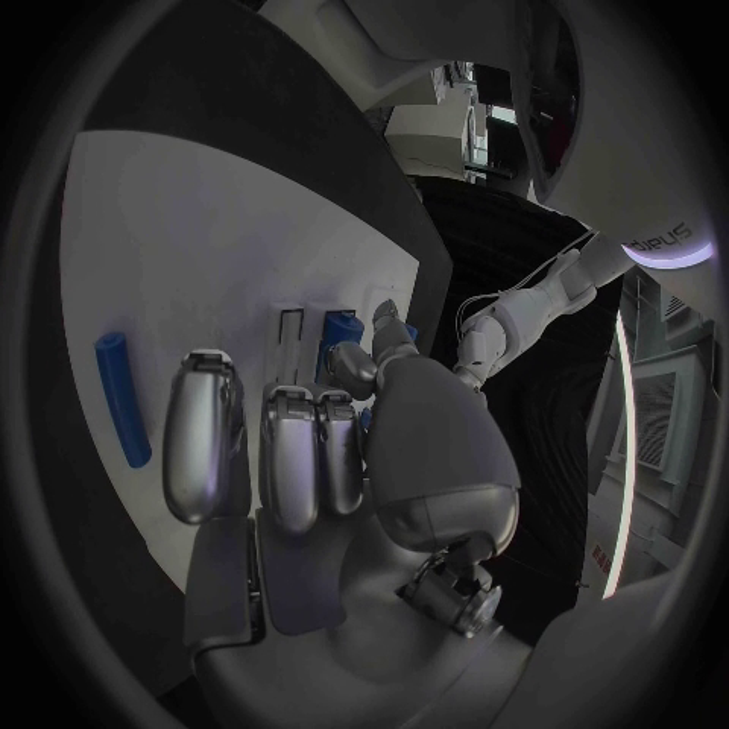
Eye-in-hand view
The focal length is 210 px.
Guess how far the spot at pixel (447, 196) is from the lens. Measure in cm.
It's roughly 117.6 cm from the lens.

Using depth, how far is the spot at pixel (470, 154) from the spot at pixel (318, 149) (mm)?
Looks like 1873 mm.

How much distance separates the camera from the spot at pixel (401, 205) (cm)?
About 22.9 cm.

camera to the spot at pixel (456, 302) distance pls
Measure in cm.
Estimated at 120.8 cm.

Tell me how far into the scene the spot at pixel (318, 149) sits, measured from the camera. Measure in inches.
Around 4.4 in.

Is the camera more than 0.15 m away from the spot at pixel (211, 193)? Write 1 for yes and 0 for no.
0

